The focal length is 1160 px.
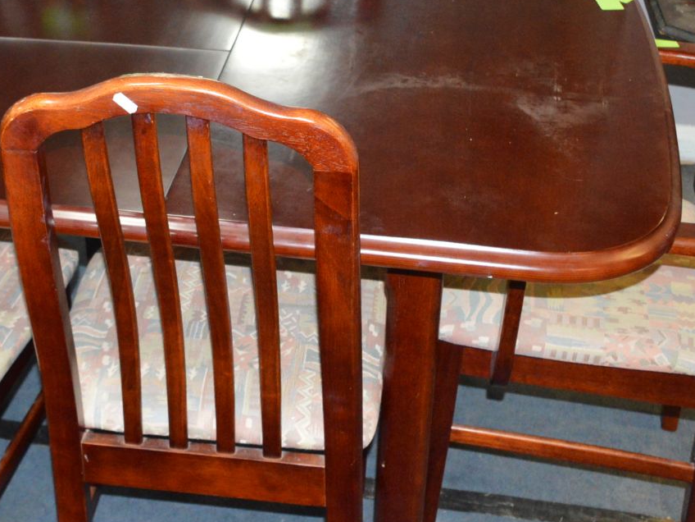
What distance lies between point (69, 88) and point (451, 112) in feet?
1.74

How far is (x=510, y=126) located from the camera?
1545 millimetres

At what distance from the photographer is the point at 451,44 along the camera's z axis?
176 cm

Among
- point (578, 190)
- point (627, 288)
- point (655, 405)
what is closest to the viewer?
point (578, 190)

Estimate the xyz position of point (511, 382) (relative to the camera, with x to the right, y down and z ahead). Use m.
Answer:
(0.22, 0.17, 1.67)

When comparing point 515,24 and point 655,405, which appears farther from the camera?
point 655,405

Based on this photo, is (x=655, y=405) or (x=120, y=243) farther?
(x=655, y=405)

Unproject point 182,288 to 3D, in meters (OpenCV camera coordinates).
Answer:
(-0.23, 0.04, 1.61)

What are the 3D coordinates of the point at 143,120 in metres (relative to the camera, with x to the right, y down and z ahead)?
(-0.20, -0.14, 1.12)

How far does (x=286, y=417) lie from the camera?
4.74 feet

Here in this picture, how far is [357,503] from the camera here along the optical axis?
4.83 ft

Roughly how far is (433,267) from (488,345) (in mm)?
365

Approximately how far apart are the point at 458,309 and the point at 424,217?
334mm

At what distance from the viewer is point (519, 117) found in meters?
1.57

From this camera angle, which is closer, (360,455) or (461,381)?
(360,455)

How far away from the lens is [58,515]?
59.3 inches

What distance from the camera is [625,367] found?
1.64 metres

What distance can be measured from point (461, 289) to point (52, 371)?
0.60m

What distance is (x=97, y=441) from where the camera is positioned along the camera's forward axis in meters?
1.47

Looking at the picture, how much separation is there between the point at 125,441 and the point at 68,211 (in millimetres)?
312

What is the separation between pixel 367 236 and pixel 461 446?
0.78 m

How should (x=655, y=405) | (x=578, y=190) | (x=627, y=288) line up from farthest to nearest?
(x=655, y=405) → (x=627, y=288) → (x=578, y=190)

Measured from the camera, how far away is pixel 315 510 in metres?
1.95
